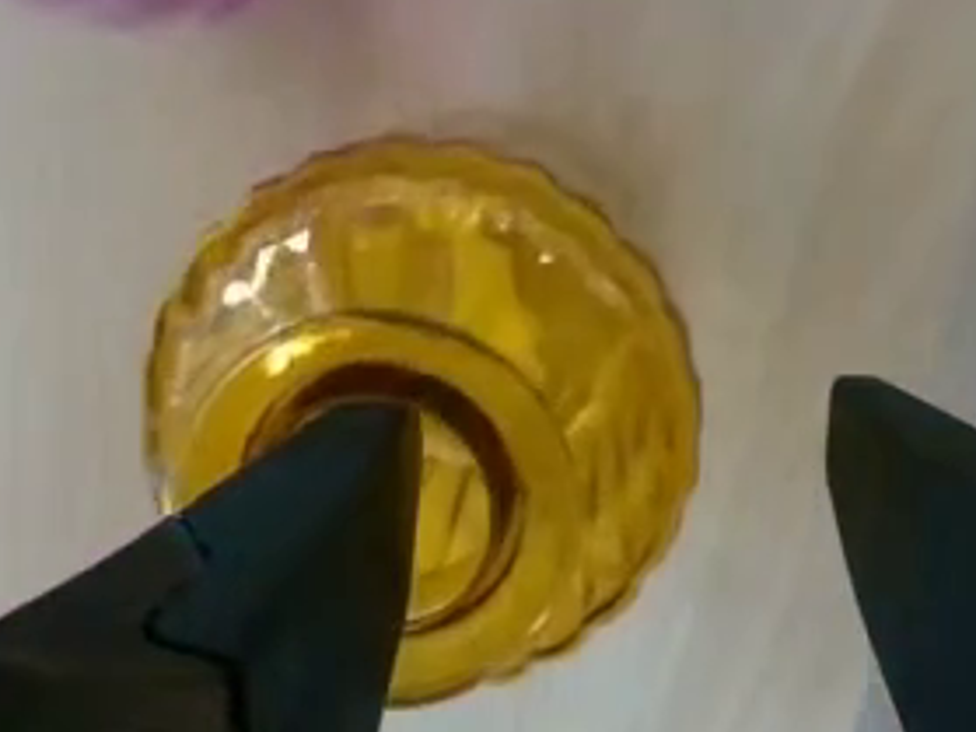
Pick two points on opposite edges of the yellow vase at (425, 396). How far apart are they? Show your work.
Actual size ≈ 5.9 cm
Edges: (225, 226), (638, 577)
Size in the image = √((638 - 225)² + (577 - 226)²) = 542 px
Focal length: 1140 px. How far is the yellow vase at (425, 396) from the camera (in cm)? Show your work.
Depth = focal length · actual size / size in the image = 1140 · 5.9 / 542 = 12.4 cm
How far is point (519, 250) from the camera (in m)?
0.118
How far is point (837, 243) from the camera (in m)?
0.187
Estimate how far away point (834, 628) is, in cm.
19.7
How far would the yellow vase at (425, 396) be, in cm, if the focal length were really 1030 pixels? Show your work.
Depth = focal length · actual size / size in the image = 1030 · 5.9 / 542 = 11.2 cm
